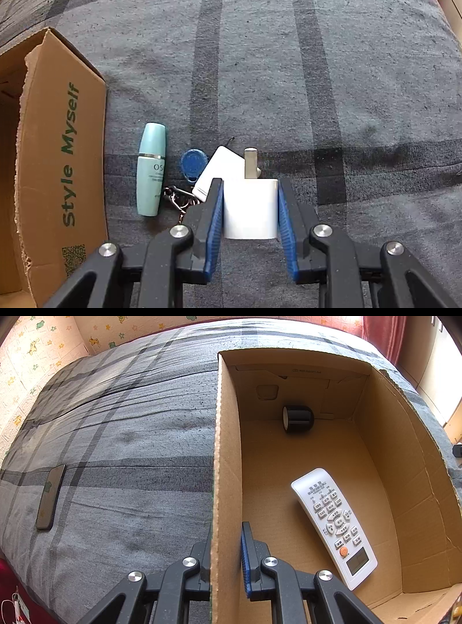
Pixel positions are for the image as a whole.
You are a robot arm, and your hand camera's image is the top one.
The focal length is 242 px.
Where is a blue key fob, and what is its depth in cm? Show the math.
Location: (193, 163)
Opposite edges: (183, 175), (201, 150)
Apparent span = √((201 - 183)² + (175 - 150)²) = 31 px
True span ≈ 2.9 cm
Depth = focal length × true span / apparent span = 242 × 2.9 / 31 = 22.6 cm
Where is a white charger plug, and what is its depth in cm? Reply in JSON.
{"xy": [251, 210], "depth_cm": 10.6}
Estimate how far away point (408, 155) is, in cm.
20.8
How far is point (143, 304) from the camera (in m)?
0.043
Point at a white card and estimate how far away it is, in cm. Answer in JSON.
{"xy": [216, 171], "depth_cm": 19.8}
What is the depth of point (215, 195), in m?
0.102
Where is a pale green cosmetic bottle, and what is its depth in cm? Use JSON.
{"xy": [152, 169], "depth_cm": 19.9}
